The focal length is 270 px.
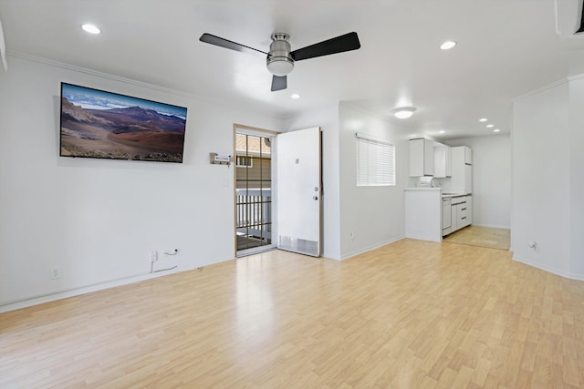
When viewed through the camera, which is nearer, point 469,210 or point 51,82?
point 51,82

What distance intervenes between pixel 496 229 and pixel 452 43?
21.6 ft

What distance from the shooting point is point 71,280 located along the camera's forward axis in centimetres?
304

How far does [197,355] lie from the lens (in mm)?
1991

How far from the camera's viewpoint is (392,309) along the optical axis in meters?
2.70

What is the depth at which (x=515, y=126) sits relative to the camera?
436 centimetres

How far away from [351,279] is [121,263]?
9.60ft

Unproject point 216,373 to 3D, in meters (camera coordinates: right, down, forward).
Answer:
(-0.50, 1.19, 1.80)

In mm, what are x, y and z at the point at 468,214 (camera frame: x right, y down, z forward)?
(4897, 557, 7523)

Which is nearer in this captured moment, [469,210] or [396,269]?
[396,269]

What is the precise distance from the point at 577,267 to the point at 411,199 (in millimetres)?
2989

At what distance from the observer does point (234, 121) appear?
4539mm

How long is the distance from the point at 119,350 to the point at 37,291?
158 centimetres

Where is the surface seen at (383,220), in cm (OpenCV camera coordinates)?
(187, 52, 554)

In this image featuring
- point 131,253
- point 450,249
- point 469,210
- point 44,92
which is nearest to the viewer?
point 44,92

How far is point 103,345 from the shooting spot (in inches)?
83.9

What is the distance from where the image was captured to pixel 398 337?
7.23ft

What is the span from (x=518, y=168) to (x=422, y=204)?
199 cm

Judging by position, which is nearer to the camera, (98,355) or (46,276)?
(98,355)

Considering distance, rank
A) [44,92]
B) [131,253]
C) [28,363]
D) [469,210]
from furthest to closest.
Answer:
[469,210]
[131,253]
[44,92]
[28,363]

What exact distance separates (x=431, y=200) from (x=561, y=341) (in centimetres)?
401

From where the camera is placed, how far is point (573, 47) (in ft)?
8.75

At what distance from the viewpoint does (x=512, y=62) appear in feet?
9.74
